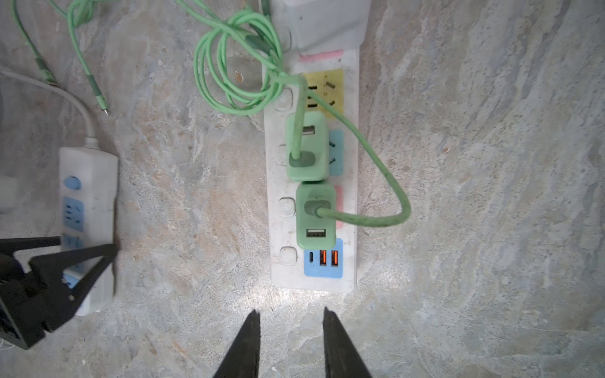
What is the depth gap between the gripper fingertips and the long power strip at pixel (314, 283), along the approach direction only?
8.1 centimetres
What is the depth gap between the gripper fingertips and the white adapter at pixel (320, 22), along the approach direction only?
10.5 centimetres
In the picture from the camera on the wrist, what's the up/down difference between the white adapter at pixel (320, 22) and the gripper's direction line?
Up: 12.2 centimetres
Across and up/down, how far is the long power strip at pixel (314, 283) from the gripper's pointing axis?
Right: 1.9 centimetres and down: 6.4 centimetres
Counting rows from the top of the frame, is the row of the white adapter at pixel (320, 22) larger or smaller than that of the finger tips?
Smaller
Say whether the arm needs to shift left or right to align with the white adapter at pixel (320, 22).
Right
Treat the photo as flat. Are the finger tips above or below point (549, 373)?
Above
